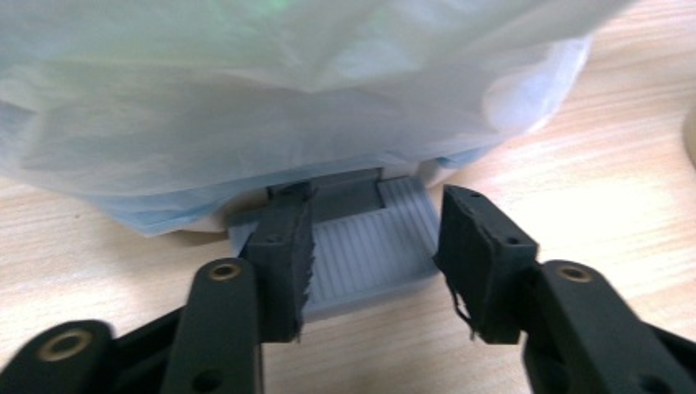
distance from camera to the ribbed grey pedal at (x=361, y=247)? Answer in a sentence.
=> Along the camera's viewing axis, the ribbed grey pedal at (x=361, y=247) is 103 mm out.
Can you see whether point (x=97, y=217) or point (x=368, y=133) is farther from the camera? Answer in a sentence.
=> As for point (x=97, y=217) and point (x=368, y=133), the farther away is point (x=97, y=217).
Point (x=320, y=340): more than 300 mm from the lens or not? Answer yes or no.
=> No
